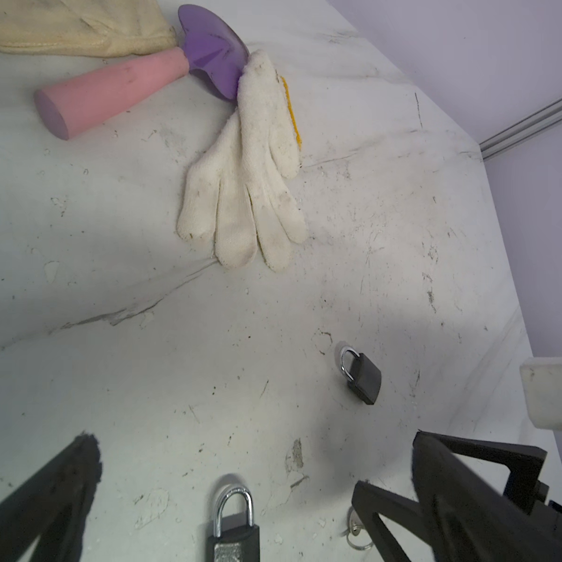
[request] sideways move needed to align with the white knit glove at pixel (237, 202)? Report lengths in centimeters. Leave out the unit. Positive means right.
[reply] -1.4
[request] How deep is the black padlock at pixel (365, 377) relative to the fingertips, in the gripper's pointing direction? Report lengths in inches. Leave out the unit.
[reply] 5.8
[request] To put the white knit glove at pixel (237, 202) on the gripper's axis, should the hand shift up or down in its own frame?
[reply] up
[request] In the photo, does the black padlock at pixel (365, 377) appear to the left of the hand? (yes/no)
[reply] No.
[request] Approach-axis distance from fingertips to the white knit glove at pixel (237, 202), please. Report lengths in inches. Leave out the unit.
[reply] 7.0
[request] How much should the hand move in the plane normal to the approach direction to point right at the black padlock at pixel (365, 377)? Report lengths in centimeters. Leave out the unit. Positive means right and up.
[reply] 9.5, -10.9
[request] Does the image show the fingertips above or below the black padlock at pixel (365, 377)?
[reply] Below.
